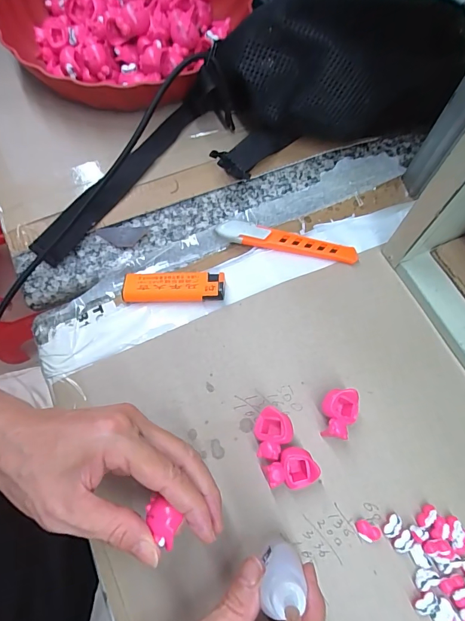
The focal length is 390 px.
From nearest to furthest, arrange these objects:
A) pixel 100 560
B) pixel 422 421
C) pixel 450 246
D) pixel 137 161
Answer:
1. pixel 100 560
2. pixel 422 421
3. pixel 450 246
4. pixel 137 161

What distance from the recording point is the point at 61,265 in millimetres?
328

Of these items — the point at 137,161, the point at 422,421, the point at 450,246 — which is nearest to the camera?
the point at 422,421

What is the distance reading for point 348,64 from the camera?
314 millimetres

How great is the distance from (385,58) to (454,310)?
21.6cm

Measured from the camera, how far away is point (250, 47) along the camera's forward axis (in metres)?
0.309

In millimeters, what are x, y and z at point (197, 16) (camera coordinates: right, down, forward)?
(-36, -301, 398)

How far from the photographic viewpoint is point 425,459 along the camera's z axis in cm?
26.9

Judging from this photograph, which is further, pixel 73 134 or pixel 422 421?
pixel 73 134

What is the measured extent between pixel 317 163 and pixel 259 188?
6.6cm

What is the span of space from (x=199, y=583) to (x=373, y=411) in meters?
0.161

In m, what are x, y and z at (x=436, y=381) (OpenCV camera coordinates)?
(0.154, 0.054, 0.293)

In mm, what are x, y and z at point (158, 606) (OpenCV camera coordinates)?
(-45, 180, 237)

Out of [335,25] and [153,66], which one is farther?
[153,66]

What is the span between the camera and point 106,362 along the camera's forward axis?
0.294 metres

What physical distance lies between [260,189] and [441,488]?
28.0cm

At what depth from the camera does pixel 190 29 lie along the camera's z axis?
35.5 cm

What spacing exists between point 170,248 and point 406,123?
0.268 meters

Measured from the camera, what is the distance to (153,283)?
0.309m

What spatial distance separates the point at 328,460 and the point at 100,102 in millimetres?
367

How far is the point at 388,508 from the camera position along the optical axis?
0.838ft

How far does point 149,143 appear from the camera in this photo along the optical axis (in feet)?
1.230
